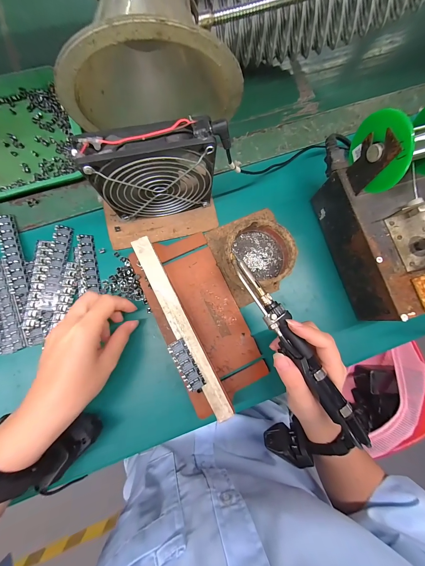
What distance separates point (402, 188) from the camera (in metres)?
0.253

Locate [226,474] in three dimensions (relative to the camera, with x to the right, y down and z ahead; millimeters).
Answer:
(16, 221, 262)

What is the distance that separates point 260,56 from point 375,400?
68.1 centimetres

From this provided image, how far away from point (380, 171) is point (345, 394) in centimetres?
53.5

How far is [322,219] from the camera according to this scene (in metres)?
0.305

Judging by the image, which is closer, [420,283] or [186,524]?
[186,524]

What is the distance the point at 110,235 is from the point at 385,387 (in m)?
0.632

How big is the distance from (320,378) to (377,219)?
0.182 m

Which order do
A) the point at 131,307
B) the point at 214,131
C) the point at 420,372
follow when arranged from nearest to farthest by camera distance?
the point at 214,131, the point at 131,307, the point at 420,372

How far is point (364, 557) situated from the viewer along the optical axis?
0.180 metres

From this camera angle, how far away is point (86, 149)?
0.629 feet

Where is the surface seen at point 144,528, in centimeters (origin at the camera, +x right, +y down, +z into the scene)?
(-6.2, 22.4, 20.7)

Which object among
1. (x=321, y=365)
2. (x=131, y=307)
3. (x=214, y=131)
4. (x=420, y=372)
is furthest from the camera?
(x=420, y=372)

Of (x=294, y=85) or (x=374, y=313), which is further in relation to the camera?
(x=294, y=85)

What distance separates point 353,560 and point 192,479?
14.8 centimetres

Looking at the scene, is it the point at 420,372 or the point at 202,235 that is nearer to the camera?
the point at 202,235

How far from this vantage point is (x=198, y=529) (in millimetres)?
196

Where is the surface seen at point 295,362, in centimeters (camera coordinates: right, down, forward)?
(7.7, 7.4, 21.1)

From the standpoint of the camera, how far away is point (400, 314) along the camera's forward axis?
0.766 feet

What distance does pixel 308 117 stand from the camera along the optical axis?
1.131 feet

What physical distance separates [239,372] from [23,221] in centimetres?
33.9

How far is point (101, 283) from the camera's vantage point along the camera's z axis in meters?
0.288

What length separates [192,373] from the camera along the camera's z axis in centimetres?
24.1
